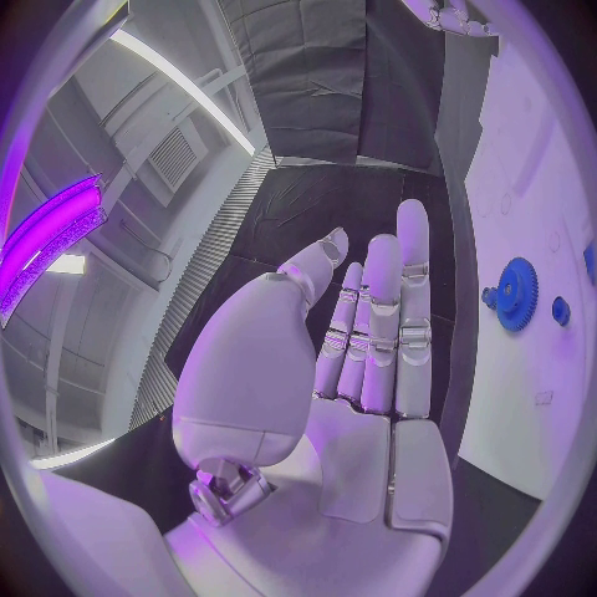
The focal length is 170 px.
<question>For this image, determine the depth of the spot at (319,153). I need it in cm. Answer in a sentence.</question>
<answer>The estimated depth of the spot at (319,153) from the camera is 117.9 centimetres.</answer>
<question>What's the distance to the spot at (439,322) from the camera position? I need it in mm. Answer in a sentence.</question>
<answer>From the viewpoint of this photo, the spot at (439,322) is 585 millimetres away.</answer>
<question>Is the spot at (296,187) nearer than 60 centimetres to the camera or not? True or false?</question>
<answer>False.</answer>
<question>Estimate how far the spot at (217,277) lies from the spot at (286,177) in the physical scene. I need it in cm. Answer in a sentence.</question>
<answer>The real-world distance between the spot at (286,177) and the spot at (217,277) is approximately 89.5 centimetres.</answer>
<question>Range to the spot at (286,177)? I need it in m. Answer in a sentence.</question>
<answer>In camera coordinates, the spot at (286,177) has a depth of 1.334 metres.</answer>
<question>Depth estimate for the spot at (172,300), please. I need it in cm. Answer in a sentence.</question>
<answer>Along the camera's viewing axis, the spot at (172,300) is 122.1 centimetres out.</answer>
